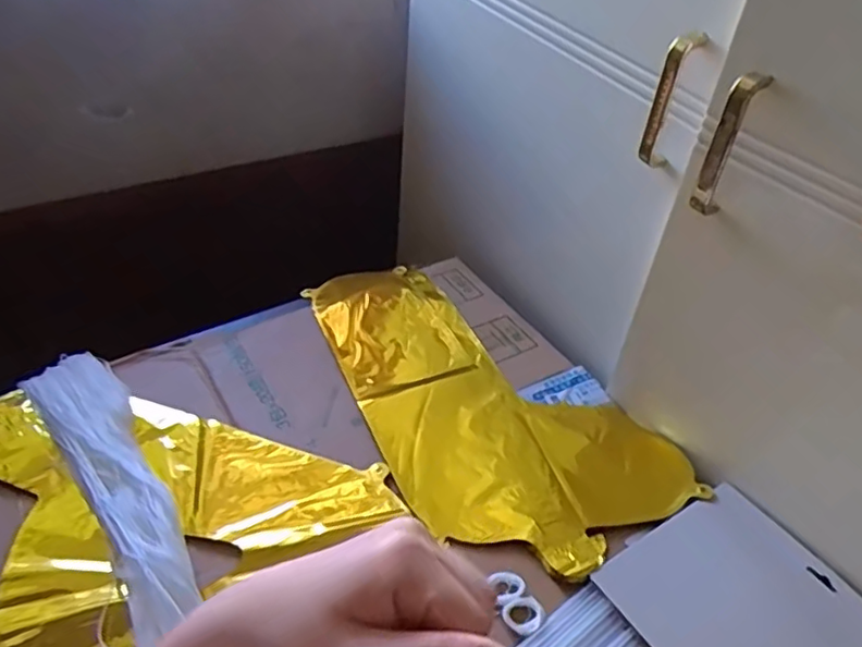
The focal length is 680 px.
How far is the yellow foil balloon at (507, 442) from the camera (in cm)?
65.1
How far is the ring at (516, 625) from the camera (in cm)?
48.0
